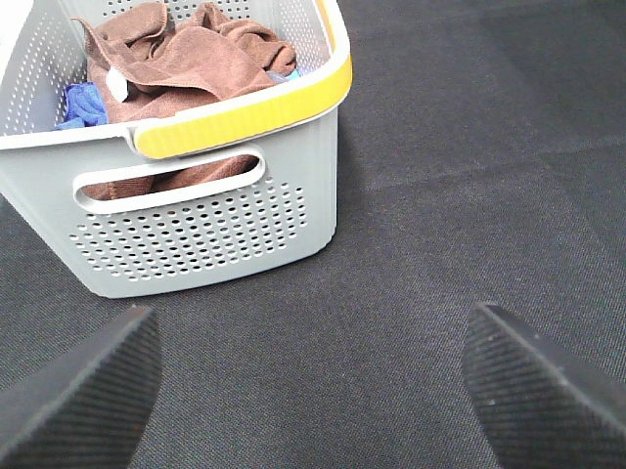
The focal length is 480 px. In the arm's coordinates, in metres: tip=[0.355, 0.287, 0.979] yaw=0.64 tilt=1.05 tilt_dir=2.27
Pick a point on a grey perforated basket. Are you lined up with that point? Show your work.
Grey perforated basket: at (206, 235)
Spot straight below the gripper: below the image
Gap right in the image ≈ -0.094 m
Gap up in the image ≈ 0.167 m
Image right, in the arm's axes = (cos(yaw), sin(yaw)) = (cos(0.64), sin(0.64)) = (0.802, 0.597)
Image up, in the arm's axes = (-sin(yaw), cos(yaw)) = (-0.597, 0.802)
Move = gap right × image right + gap up × image up = -0.094 × (0.802, 0.597) + 0.167 × (-0.597, 0.802) = (-0.175, 0.078) m
New position = tip + move = (0.355, 0.287) + (-0.175, 0.078) = (0.180, 0.365) m
Length of the move = √((-0.175)² + 0.078²) = 0.192 m
Lined up (within 0.02 m)? 0.192 ≥ 0.02, so no
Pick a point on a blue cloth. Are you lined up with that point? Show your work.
Blue cloth: at (81, 103)
Spot straight below the gripper: below the image
Gap right in the image ≈ -0.240 m
Gap up in the image ≈ 0.334 m
Image right, in the arm's axes = (cos(yaw), sin(yaw)) = (cos(0.64), sin(0.64)) = (0.802, 0.597)
Image up, in the arm's axes = (-sin(yaw), cos(yaw)) = (-0.597, 0.802)
Move = gap right × image right + gap up × image up = -0.240 × (0.802, 0.597) + 0.334 × (-0.597, 0.802) = (-0.392, 0.125) m
New position = tip + move = (0.355, 0.287) + (-0.392, 0.125) = (-0.037, 0.412) m
Length of the move = √((-0.392)² + 0.125²) = 0.411 m
Lined up (within 0.02 m)? 0.411 ≥ 0.02, so no
